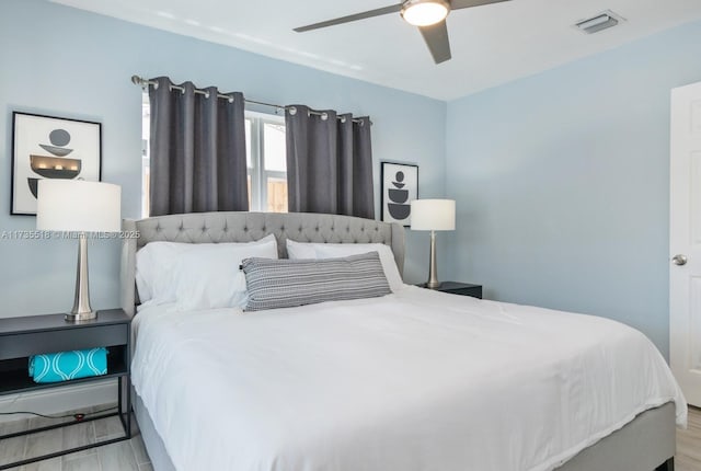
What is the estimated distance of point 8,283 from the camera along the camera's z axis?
8.14 feet

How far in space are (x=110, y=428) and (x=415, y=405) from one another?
7.09ft

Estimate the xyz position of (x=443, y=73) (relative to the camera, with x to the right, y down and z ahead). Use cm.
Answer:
(83, -145, 380)

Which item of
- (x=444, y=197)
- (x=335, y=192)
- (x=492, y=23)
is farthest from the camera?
(x=444, y=197)

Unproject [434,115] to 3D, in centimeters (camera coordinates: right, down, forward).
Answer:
(89, -128, 450)

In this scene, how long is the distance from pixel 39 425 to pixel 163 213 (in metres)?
1.43

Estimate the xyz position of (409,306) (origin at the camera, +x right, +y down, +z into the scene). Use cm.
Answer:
(34, 41, 244)

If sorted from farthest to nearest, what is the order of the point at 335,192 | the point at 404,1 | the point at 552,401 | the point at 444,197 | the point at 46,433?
the point at 444,197
the point at 335,192
the point at 46,433
the point at 404,1
the point at 552,401

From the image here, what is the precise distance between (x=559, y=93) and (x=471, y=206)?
130 cm

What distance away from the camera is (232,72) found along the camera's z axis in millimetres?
3219

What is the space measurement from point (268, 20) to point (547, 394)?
2696mm

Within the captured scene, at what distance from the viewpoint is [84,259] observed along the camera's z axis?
7.55 ft

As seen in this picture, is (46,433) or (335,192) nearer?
(46,433)

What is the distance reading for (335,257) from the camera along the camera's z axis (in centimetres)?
293

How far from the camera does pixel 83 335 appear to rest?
2.19 m

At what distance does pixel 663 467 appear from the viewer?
1974 millimetres

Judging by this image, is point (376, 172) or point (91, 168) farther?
point (376, 172)

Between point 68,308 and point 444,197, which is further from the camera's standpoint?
point 444,197

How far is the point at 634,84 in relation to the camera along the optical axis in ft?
10.3

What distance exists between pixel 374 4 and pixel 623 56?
2.01 m

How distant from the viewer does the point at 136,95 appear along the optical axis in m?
2.86

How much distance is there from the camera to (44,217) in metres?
2.16

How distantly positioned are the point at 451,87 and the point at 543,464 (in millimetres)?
3563
